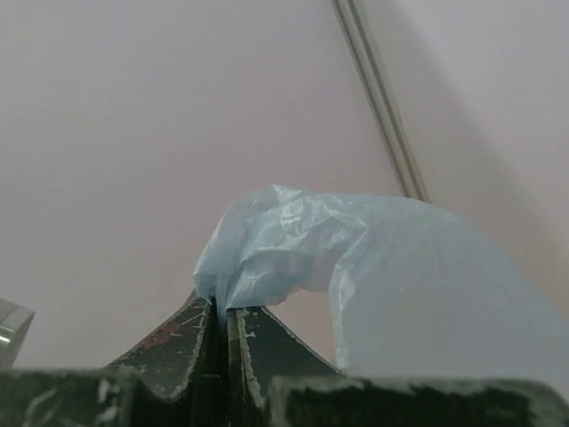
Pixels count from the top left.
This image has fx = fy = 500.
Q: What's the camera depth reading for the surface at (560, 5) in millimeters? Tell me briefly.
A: Around 555 mm.
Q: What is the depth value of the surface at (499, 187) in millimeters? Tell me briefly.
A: Estimated at 768 mm.
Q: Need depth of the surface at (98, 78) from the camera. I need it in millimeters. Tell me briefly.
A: 657 mm or so.
